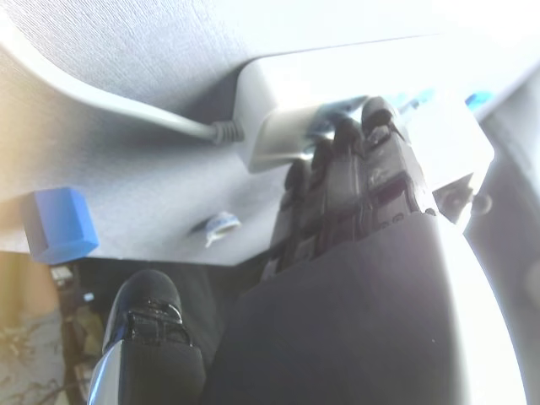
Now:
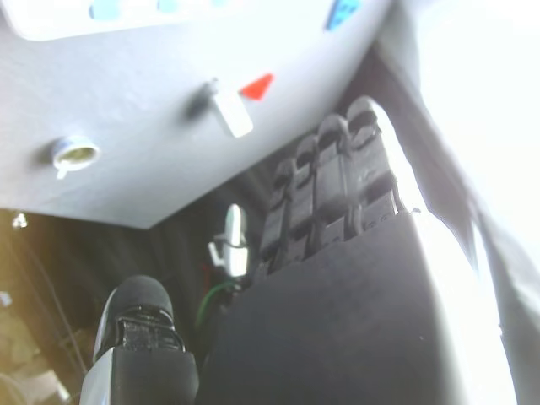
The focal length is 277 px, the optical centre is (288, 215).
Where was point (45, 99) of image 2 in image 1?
[221, 193]
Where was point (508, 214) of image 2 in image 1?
out of view
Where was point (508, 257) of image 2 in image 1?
out of view
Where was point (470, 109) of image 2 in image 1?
out of view
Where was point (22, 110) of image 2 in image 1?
[202, 202]
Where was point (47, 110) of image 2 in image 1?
[218, 200]
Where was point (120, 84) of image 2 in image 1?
[274, 178]
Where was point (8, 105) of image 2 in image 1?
[195, 200]
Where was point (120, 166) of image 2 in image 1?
[242, 227]
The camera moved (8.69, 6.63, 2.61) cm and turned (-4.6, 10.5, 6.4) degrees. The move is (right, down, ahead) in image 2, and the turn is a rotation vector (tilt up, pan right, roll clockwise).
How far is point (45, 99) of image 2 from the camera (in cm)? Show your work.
In image 1: (221, 193)
Lens distortion: small
Corrected for the turn = (221, 193) rotated by (4.6, -10.5, -6.4) degrees = (160, 179)
Shift in x = 160 - 45 = 115 px
Pixels from centre = 160 - 288 = -128 px
Depth = (focal length * move right - pixels from centre * move ahead) / shift = (277 * 8.69 - (-128) * 2.61) / 115 = (2407.13 - (-334.08)) / 115 = 2741.21 / 115 = 23.8 cm
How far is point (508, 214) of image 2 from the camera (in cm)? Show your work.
In image 1: out of view, so can't triangulate
Depth: about 57.0 cm
